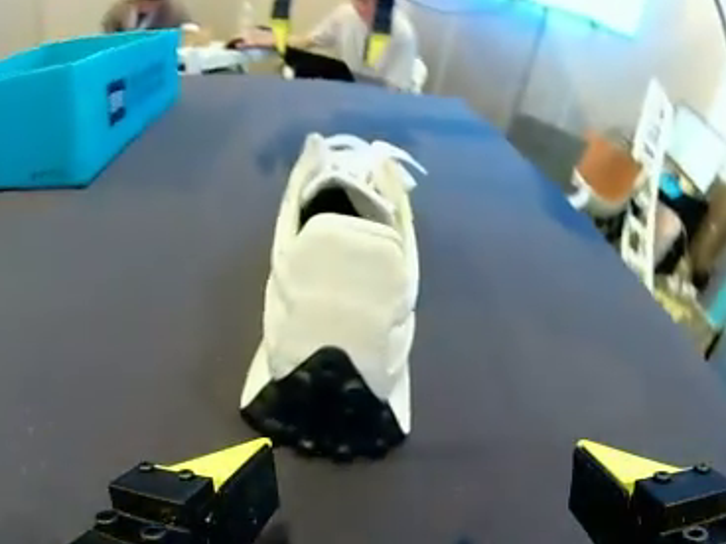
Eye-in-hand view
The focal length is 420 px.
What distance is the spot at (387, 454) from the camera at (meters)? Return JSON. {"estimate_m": 0.207}
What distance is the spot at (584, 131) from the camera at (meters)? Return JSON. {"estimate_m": 2.013}
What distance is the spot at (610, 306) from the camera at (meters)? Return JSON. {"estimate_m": 0.353}
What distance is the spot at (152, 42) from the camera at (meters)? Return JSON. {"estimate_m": 0.495}
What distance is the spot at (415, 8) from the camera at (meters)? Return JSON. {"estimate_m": 1.745}
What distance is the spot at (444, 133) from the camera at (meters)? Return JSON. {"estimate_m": 0.724}
